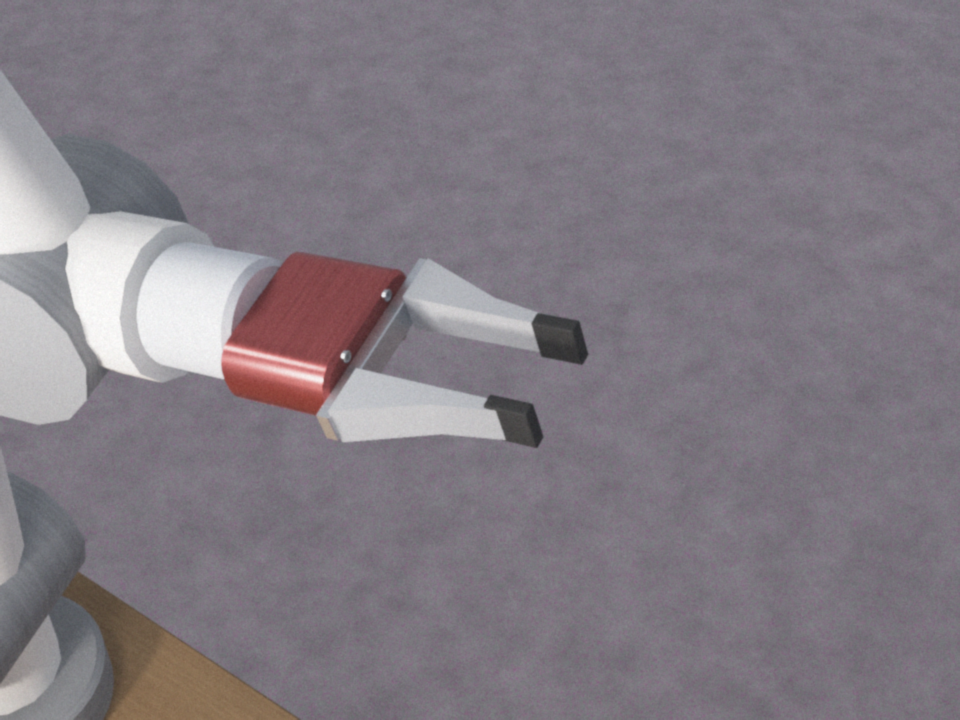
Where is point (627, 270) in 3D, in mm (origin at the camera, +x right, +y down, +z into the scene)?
(254, -154, 2620)

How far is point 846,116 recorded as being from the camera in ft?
9.64

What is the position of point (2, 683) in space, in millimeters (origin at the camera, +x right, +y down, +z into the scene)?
(-264, 179, 841)

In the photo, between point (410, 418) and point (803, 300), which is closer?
point (410, 418)

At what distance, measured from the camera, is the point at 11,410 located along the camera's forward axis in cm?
68.0

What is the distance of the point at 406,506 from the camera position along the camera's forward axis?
2.24 m

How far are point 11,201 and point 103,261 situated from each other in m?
0.04

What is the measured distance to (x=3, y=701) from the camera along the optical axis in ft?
2.79

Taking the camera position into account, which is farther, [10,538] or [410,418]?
[10,538]

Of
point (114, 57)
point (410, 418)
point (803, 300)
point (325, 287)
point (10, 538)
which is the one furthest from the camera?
point (114, 57)

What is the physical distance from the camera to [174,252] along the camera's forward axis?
2.085 feet

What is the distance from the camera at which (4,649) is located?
79.6cm

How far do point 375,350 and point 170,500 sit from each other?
1.73 m

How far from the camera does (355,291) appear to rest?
0.61 m

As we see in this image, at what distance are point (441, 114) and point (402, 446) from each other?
2.945 feet

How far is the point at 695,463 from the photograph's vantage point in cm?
228.7

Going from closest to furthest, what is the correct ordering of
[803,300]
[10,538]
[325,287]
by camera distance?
[325,287] → [10,538] → [803,300]

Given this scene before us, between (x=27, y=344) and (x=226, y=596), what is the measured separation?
1530mm

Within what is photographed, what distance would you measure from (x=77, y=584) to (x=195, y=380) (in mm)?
1497

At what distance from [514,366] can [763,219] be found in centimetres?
58.2

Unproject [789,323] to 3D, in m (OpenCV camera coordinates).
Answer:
(0.511, -0.060, 2.509)

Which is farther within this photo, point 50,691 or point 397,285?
point 50,691

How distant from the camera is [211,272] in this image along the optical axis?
620 mm
